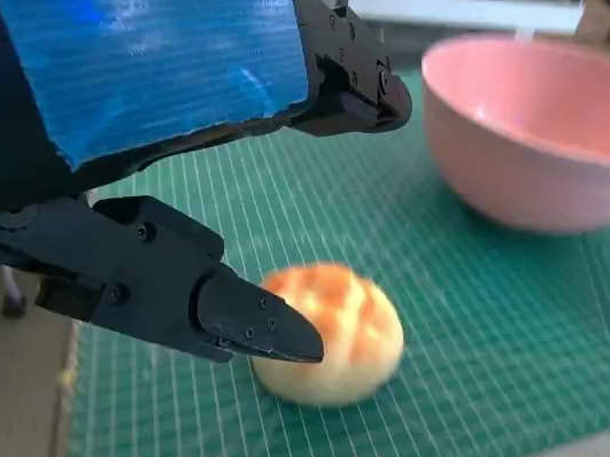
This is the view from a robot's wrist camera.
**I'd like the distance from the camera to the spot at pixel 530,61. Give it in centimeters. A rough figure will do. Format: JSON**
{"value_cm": 37}

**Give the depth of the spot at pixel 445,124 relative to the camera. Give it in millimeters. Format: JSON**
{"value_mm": 283}

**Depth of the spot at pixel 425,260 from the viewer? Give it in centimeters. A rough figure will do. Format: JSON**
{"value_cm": 31}

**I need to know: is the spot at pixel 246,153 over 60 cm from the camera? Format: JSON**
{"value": false}

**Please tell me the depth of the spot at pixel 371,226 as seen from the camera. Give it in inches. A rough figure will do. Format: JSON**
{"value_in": 13}

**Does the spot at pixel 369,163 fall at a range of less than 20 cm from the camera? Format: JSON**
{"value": false}

